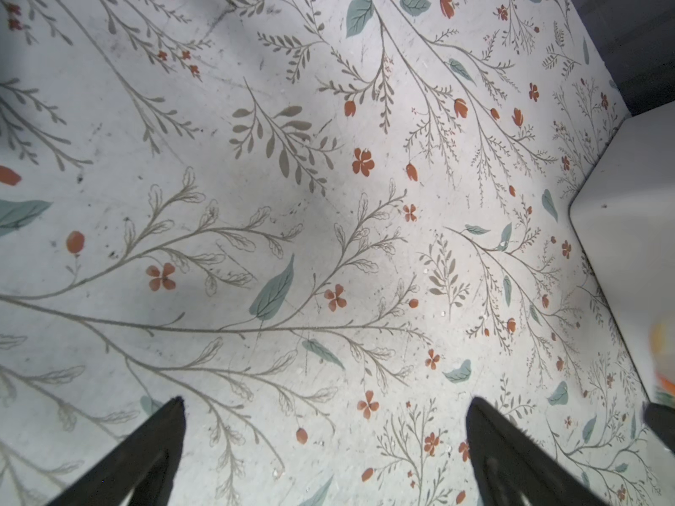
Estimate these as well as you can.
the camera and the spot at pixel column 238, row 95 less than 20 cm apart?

Yes.

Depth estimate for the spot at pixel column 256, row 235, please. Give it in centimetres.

14.2

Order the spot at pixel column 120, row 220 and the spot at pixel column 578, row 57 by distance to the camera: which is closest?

spot at pixel column 120, row 220

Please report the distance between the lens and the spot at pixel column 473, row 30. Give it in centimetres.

23.6

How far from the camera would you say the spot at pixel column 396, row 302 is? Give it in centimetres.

18.2

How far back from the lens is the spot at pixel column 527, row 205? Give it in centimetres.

25.6

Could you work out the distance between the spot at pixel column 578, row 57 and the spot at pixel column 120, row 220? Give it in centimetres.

44.6

